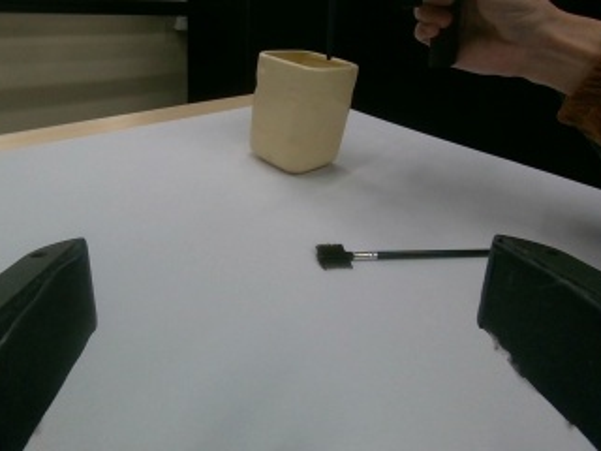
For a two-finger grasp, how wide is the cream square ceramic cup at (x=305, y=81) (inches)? Approximately 3.8 inches.
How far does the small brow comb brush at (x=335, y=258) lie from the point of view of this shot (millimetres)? 307 millimetres.
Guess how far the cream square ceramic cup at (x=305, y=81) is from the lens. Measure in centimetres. Depth: 37.6 centimetres.
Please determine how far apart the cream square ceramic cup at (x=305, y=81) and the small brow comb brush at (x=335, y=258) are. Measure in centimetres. It's about 17.3 centimetres.
